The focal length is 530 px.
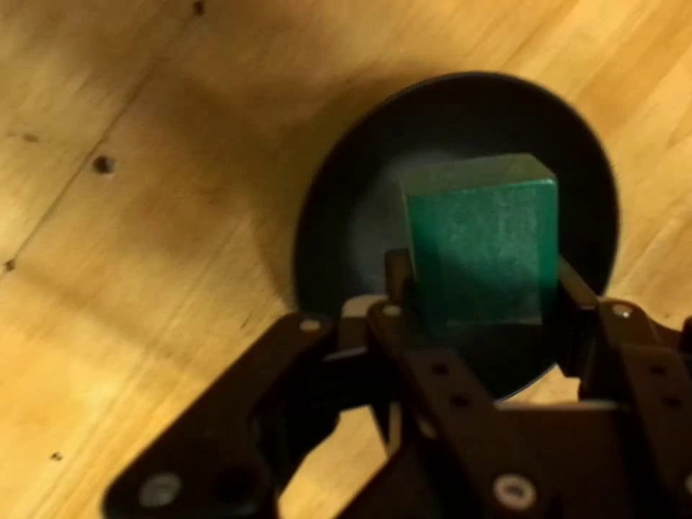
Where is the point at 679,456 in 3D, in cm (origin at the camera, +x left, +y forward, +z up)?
(-4.9, 7.4, -2.9)

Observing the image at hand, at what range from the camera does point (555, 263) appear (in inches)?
5.56

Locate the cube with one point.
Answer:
[486, 241]

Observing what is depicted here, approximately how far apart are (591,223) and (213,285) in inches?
8.31

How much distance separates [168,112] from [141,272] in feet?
0.29

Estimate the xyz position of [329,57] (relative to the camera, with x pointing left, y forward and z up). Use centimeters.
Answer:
(0.9, 28.8, 11.0)

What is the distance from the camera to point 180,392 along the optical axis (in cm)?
31.6

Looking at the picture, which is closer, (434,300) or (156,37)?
(434,300)

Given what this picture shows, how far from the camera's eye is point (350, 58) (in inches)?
11.41

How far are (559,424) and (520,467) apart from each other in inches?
0.93

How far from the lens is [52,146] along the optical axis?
11.05 inches

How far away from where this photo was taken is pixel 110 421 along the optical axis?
0.31m

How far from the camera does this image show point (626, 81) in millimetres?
298

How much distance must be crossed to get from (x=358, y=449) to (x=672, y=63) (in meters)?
0.30

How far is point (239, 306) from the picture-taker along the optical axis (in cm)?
31.2

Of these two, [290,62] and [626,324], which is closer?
[626,324]

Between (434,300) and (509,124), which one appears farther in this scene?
(509,124)

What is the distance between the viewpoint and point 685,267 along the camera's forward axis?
12.75 inches

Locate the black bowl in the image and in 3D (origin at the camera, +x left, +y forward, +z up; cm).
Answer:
(351,208), at (-0.3, 27.7, 2.7)
